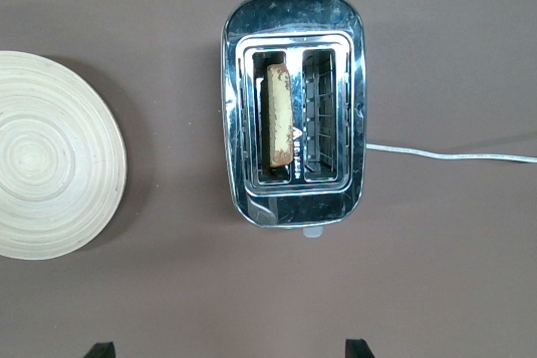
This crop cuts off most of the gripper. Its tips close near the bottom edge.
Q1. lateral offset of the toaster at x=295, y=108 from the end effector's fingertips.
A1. Right: 5.4 cm.

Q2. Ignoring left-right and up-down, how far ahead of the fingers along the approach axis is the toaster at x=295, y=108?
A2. 26.5 cm.

